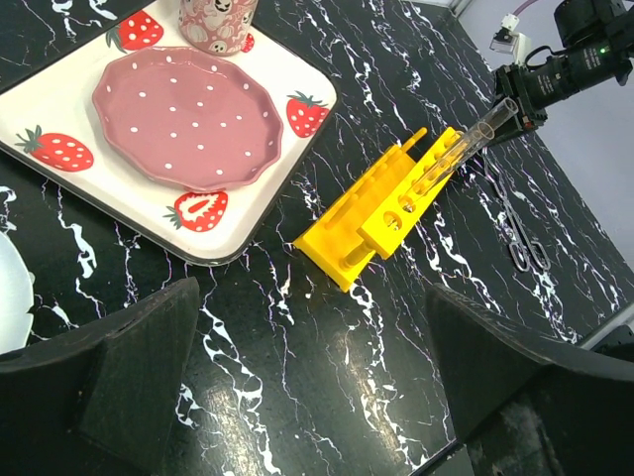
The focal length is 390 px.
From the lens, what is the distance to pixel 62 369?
0.068m

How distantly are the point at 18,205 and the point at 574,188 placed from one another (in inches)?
33.80

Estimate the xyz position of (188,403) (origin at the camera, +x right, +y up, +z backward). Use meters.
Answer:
(-0.107, -0.133, -0.317)

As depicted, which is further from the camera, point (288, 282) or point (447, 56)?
point (447, 56)

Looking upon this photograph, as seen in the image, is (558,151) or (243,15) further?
(558,151)

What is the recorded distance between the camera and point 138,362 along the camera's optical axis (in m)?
0.097

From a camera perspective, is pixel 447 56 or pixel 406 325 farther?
pixel 447 56

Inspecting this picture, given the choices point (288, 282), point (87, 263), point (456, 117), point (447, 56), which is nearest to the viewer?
point (87, 263)

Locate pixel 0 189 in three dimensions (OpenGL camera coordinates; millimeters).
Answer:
(-273, 44, -328)

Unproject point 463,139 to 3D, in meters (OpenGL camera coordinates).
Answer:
(0.155, 0.110, -0.413)

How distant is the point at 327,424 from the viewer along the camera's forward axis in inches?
13.98

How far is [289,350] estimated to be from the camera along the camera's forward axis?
37.2cm

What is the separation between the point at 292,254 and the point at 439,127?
0.376 metres

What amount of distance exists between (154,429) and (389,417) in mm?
324

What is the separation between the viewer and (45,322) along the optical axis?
0.300 m

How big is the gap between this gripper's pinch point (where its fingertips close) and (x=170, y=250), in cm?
23.9

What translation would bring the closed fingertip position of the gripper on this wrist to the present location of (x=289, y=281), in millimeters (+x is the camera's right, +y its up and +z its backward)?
(-28, -22, -254)

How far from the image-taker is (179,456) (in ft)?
0.980

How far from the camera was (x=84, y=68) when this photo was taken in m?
0.403

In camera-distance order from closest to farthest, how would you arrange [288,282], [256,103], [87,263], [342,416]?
[87,263] → [342,416] → [288,282] → [256,103]

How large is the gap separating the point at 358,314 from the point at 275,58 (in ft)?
1.213

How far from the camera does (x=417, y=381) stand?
16.32 inches

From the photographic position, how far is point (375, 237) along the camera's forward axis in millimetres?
355

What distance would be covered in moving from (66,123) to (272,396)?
1.071 ft

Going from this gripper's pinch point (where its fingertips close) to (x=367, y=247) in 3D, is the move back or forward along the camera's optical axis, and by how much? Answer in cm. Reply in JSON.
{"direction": "forward", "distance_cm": 22.9}

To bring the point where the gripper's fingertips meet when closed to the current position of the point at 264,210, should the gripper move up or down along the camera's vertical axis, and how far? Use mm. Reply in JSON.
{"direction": "up", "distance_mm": 52}

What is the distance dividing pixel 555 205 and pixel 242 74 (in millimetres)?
574
